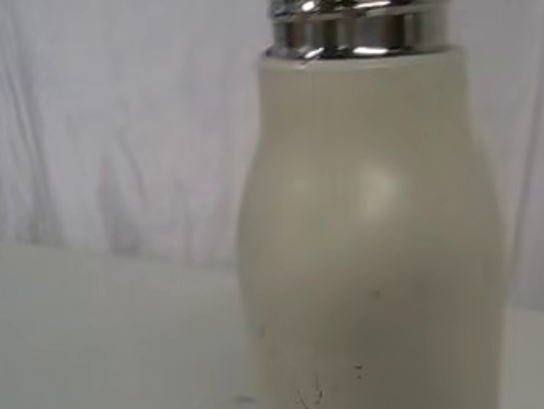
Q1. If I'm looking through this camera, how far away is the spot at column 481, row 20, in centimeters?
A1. Estimated at 45.8 cm.

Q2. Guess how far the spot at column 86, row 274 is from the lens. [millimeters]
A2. The camera is 630 mm from the spot at column 86, row 274.

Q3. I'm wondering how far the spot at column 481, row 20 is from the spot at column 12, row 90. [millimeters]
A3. Approximately 495 mm.

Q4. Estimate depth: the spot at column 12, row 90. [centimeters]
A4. It's 73.2 cm away.

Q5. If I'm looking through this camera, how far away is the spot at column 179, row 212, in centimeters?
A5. Close to 66.7 cm.

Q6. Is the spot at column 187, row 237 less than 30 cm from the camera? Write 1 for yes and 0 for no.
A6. 0

